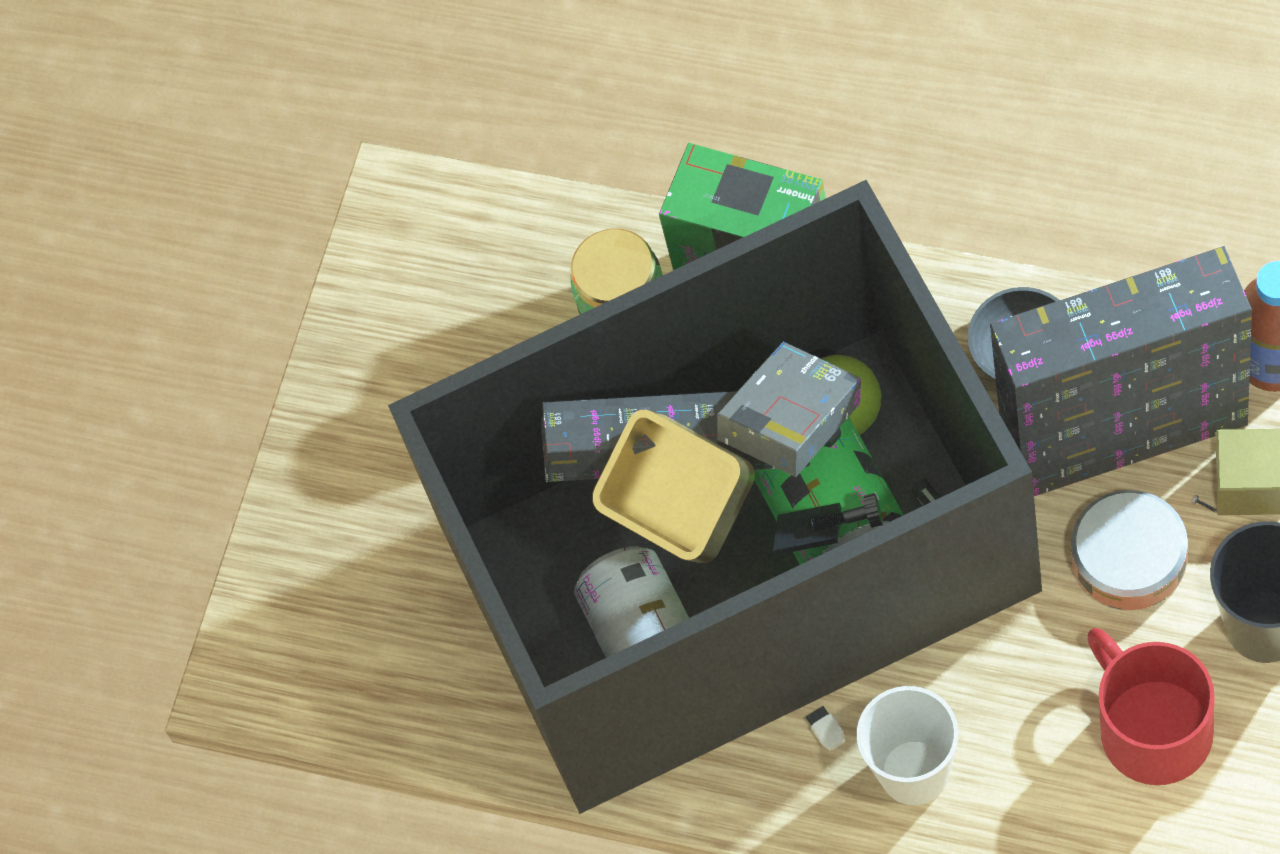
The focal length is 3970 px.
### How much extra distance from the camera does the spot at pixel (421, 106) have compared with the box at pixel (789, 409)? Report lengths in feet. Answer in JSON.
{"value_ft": 4.0}

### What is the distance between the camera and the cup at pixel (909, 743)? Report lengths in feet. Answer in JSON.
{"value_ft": 9.5}

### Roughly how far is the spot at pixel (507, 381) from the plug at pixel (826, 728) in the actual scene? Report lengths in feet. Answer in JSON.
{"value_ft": 1.1}

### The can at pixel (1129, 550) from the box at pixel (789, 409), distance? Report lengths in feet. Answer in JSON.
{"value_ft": 1.0}

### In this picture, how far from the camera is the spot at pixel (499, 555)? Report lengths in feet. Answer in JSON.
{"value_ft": 9.9}

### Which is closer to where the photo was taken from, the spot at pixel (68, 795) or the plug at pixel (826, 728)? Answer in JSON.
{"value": "plug at pixel (826, 728)"}

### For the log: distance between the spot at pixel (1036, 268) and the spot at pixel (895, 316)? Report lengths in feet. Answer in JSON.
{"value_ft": 0.6}

